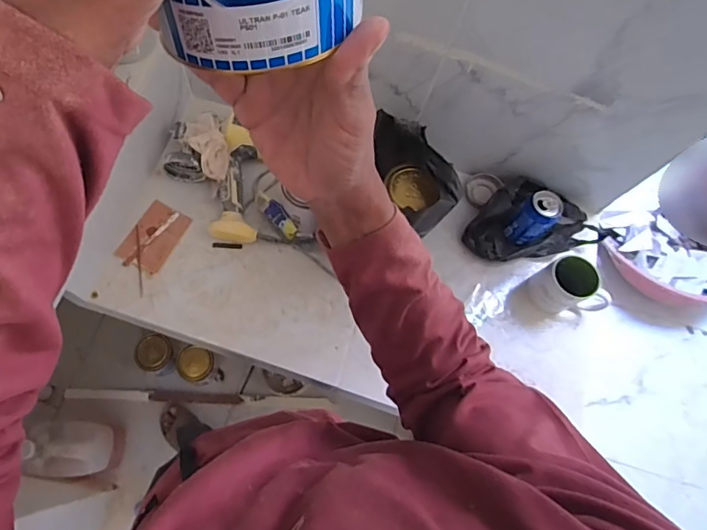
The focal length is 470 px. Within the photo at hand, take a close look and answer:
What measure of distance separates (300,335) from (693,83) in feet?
2.376

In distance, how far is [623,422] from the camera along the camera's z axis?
1.635 meters

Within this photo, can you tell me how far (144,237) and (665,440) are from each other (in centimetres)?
166.1

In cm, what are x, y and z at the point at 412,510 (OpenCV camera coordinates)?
(3.1, 14.0, 29.0)

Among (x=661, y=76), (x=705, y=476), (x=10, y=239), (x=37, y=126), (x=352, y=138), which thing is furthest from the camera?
(x=705, y=476)

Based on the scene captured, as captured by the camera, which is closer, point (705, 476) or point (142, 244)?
point (142, 244)

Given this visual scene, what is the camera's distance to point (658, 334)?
170.8cm

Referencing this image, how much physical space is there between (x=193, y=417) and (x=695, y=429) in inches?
61.29

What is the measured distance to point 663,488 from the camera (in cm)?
162.6

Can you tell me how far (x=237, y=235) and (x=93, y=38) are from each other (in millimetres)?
736

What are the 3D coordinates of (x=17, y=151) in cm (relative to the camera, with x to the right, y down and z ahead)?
(-12.2, -4.1, 15.4)

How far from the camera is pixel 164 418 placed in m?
1.401

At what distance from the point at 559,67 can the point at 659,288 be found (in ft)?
3.998

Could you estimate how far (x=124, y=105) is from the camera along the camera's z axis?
0.181 metres

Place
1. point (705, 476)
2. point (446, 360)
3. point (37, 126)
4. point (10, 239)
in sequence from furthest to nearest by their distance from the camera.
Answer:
point (705, 476), point (446, 360), point (10, 239), point (37, 126)

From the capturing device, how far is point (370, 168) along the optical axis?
0.306 m

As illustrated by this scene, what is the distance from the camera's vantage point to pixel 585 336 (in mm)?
1654

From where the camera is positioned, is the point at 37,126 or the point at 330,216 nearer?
the point at 37,126

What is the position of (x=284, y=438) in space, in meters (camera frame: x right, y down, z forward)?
(-0.067, 0.158, 0.443)

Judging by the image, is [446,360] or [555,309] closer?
[446,360]

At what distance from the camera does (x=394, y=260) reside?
358mm

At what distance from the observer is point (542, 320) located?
3.131 ft

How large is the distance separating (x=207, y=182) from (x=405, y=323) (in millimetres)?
673
